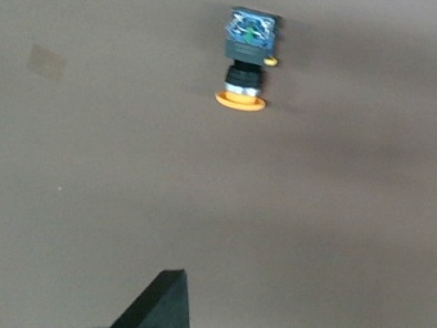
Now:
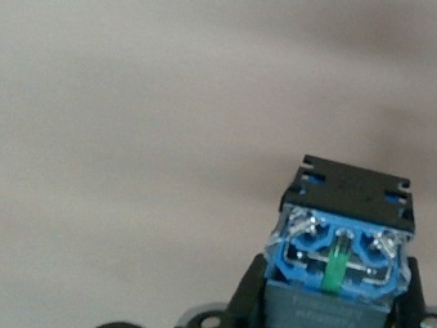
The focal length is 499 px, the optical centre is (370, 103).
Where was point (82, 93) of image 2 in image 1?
out of view
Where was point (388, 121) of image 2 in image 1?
out of view
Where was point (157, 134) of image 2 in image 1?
out of view
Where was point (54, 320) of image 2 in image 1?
[8, 113]
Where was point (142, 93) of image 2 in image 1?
out of view
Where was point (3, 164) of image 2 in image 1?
out of view
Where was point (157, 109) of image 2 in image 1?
out of view
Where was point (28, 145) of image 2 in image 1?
out of view
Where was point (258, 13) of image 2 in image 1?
out of view
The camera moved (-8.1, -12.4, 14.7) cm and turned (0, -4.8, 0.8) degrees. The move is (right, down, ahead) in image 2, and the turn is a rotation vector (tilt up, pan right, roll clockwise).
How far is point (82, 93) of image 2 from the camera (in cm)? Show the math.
Same point in image 1: out of view, so can't triangulate
Depth ≈ 26.4 cm
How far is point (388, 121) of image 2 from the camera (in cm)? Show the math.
Same point in image 1: out of view, so can't triangulate
Depth ≈ 25.4 cm
